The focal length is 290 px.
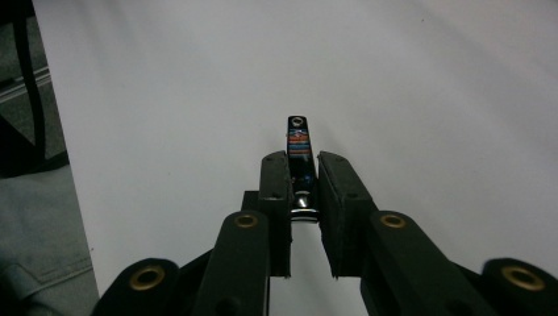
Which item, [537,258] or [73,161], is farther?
[73,161]

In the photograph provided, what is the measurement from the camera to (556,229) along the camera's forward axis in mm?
132

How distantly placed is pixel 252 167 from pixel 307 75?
7.2 cm

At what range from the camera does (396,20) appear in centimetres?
20.2

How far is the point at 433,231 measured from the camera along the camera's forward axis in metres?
0.136

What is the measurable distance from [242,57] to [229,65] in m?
0.011

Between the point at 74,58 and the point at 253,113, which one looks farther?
the point at 74,58

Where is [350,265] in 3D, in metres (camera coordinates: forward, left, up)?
(0.078, -0.020, -0.029)

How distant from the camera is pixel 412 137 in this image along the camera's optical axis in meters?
0.159

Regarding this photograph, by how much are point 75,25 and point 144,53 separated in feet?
0.245

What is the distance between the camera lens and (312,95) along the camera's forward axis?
17.8 cm

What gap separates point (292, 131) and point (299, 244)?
2.16 inches

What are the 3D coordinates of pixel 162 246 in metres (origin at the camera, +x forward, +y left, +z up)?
(0.144, 0.058, -0.045)

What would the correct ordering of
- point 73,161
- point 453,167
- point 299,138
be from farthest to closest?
point 73,161
point 453,167
point 299,138

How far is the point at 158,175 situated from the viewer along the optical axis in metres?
0.162

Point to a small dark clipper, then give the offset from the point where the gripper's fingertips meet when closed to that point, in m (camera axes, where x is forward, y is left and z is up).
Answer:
(298, 149), offset (0.006, 0.001, 0.010)

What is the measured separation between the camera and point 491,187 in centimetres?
14.3

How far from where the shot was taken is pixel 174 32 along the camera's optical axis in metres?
0.215
